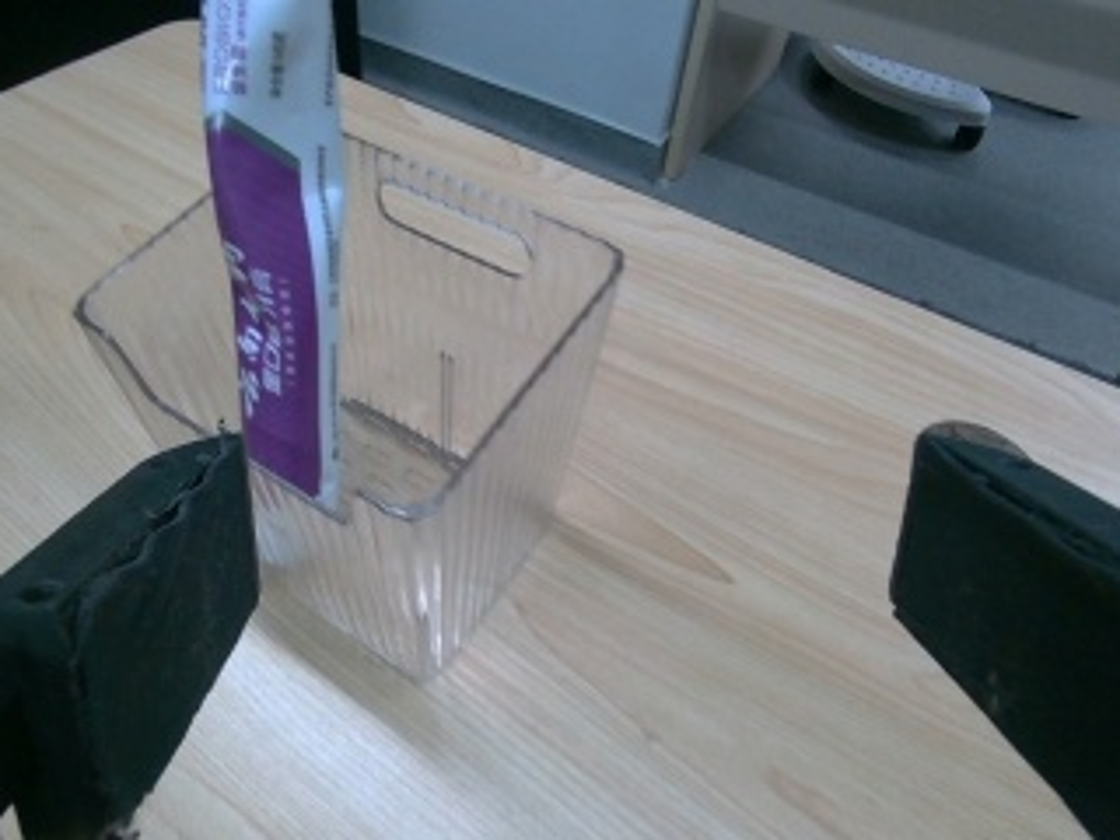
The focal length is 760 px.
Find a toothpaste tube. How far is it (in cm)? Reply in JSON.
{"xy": [267, 36], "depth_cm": 18.7}
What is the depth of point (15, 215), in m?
0.374
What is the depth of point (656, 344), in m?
0.336
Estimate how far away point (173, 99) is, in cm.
44.9
